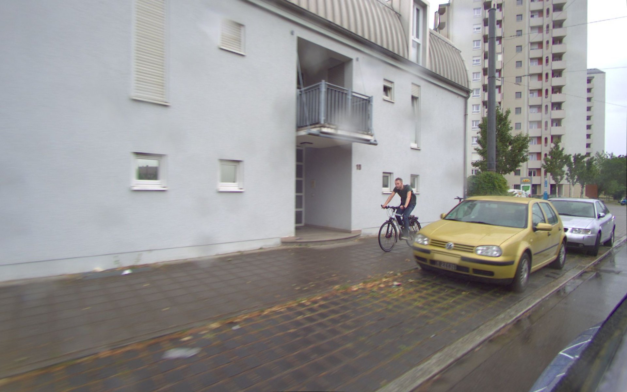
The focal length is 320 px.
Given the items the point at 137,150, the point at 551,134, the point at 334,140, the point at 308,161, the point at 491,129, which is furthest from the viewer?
the point at 551,134

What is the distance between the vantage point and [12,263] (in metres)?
4.80

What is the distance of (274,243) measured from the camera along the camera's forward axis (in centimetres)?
779

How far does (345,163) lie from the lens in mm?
9747

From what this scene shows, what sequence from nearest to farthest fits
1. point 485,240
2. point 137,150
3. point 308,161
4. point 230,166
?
point 485,240
point 137,150
point 230,166
point 308,161

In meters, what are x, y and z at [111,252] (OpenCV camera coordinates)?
(-3.42, 0.99, 5.60)

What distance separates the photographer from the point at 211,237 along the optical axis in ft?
22.2

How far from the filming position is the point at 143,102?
5.91m

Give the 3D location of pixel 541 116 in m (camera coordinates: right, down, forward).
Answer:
(39.43, -12.44, 55.13)

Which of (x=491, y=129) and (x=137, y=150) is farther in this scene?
(x=491, y=129)

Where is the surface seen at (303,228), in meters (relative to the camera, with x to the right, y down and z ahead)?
(-0.18, 1.09, 9.98)

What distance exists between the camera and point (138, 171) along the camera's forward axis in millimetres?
5994

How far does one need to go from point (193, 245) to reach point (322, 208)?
4943 mm

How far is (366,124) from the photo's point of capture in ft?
32.3

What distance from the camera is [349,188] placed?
9662 millimetres

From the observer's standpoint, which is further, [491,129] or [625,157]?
[625,157]

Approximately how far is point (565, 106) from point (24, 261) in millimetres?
69392

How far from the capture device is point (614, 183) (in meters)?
71.9

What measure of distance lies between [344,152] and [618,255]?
24.9 feet

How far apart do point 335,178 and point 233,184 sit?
3.84 m

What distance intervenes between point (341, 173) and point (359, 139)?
1576 mm

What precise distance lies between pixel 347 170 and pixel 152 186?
5.47 meters

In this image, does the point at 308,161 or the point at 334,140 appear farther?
the point at 308,161
